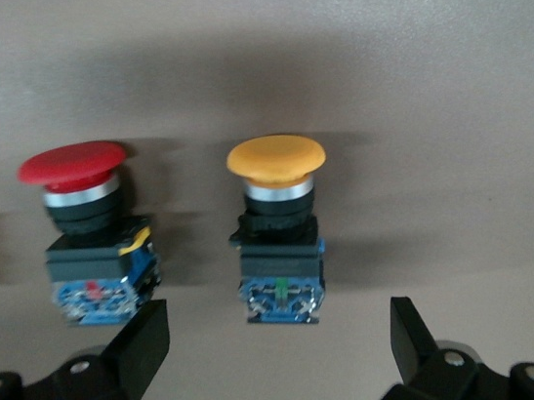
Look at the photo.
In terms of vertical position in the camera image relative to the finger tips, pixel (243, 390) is further down.
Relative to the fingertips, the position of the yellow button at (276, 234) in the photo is higher.
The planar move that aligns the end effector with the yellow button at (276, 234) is 0.0 in left and 1.3 in up.
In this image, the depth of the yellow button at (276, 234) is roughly 6.2 in.
